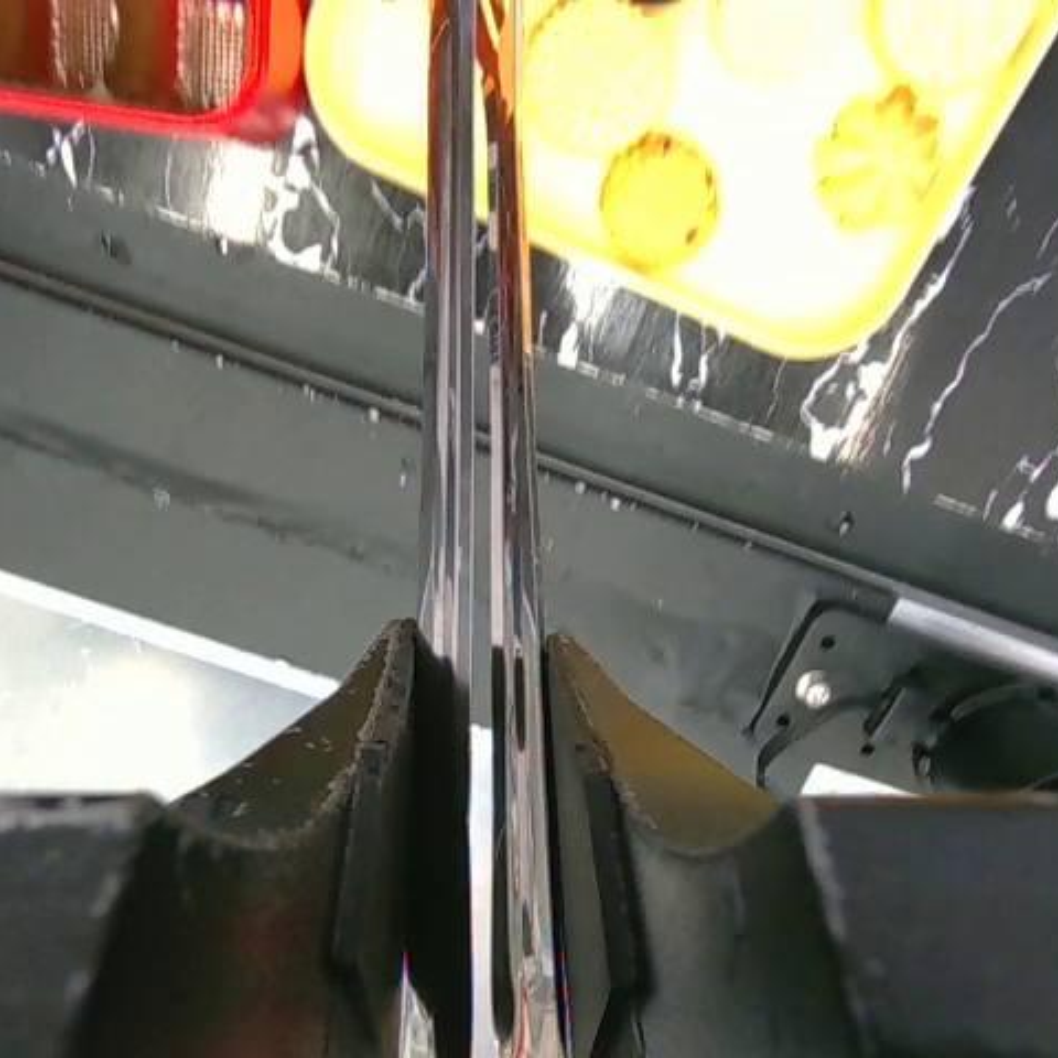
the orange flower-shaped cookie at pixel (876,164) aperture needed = 4 cm
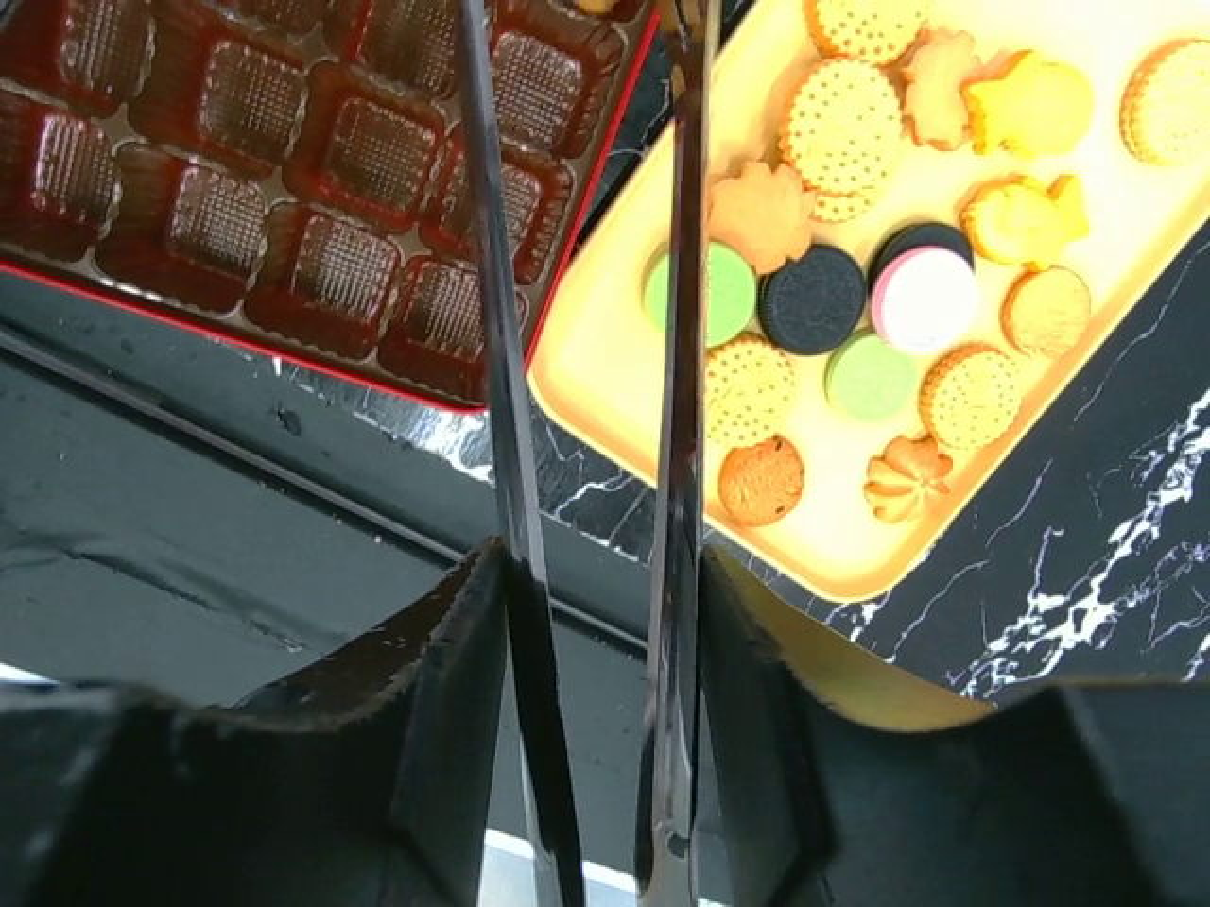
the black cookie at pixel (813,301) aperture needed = 5 cm
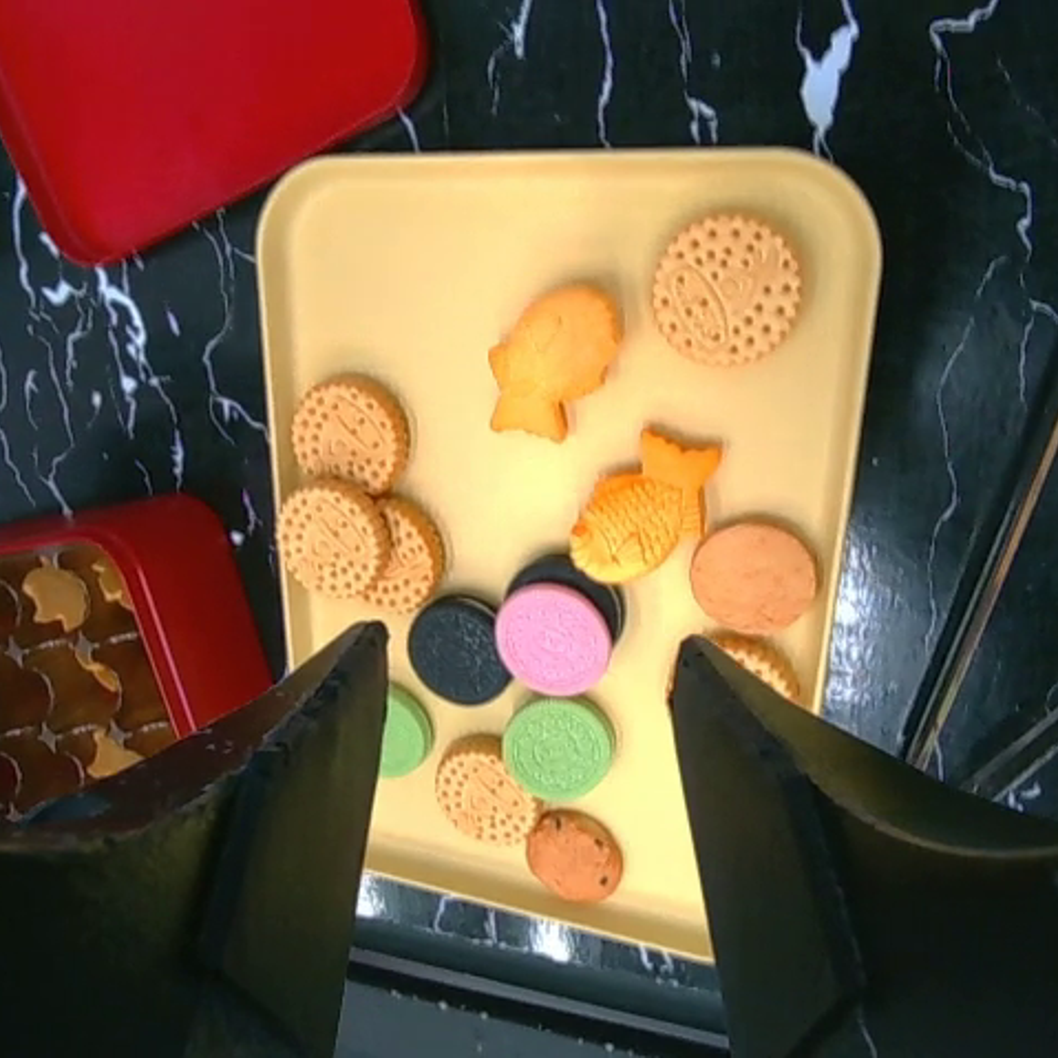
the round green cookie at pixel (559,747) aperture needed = 4 cm
